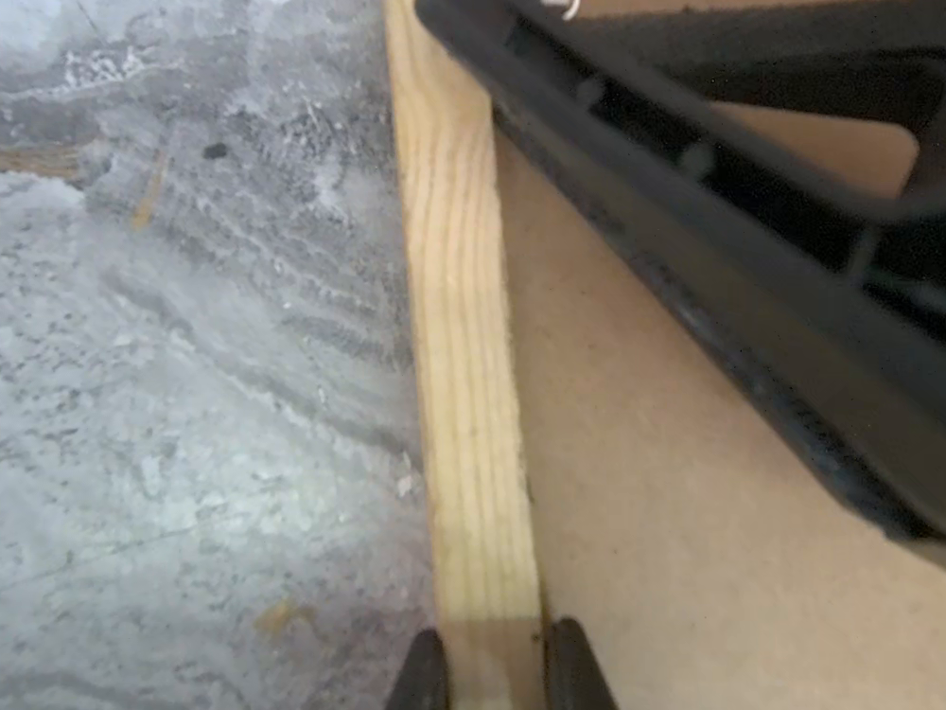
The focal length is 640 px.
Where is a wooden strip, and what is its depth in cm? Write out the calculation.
Location: (487, 577)
Edge pixels: (410, 283), (504, 274)
Size in the image = √((504 - 410)² + (283 - 274)²) = 94 px
Physical size ≈ 1.4 cm
Depth = focal length · physical size / size in the image = 640 · 1.4 / 94 = 9.5 cm
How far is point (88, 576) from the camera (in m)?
0.101
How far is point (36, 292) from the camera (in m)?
0.102
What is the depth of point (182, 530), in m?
0.103
